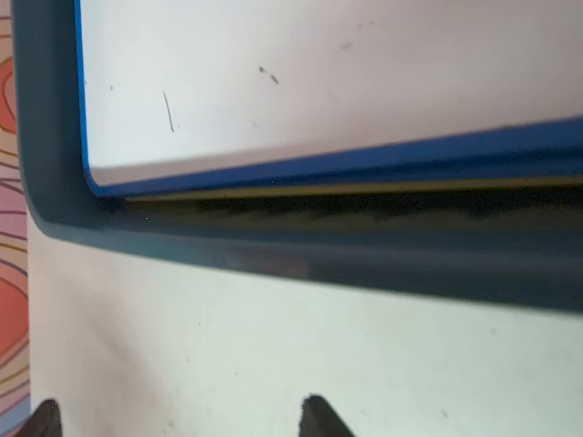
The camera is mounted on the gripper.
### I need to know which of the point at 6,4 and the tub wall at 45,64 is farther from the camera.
the point at 6,4

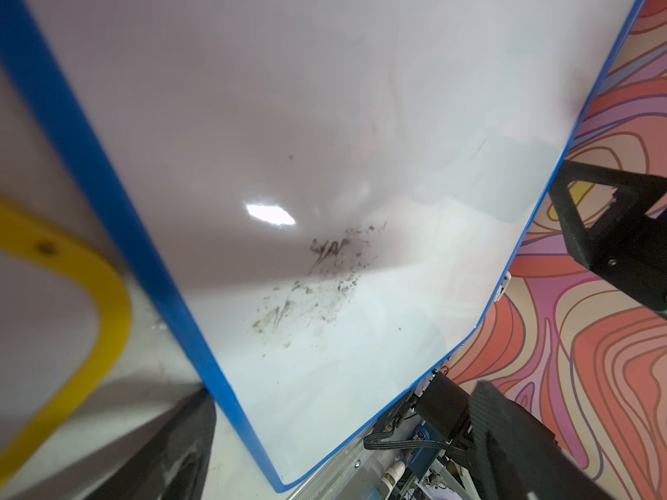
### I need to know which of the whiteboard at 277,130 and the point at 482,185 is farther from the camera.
the point at 482,185

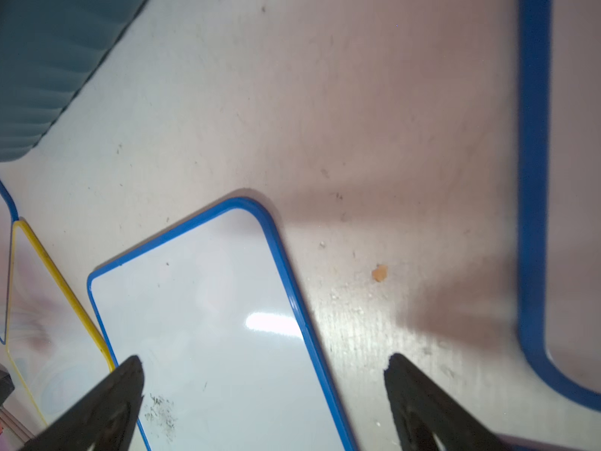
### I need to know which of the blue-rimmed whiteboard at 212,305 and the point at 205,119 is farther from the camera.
the blue-rimmed whiteboard at 212,305

